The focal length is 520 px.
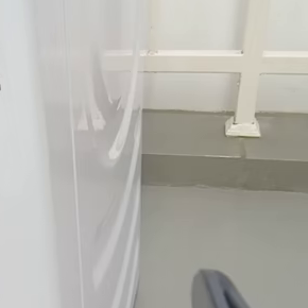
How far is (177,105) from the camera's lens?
1.295 metres

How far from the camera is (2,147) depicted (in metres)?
0.262

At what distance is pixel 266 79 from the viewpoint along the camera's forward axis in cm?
127.3

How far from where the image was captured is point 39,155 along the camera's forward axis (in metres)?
0.265

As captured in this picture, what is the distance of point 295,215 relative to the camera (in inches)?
41.89

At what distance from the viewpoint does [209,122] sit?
1276mm

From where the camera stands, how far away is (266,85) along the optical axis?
1284 mm

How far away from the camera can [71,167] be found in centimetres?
31.4

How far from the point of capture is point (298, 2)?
117.5 centimetres
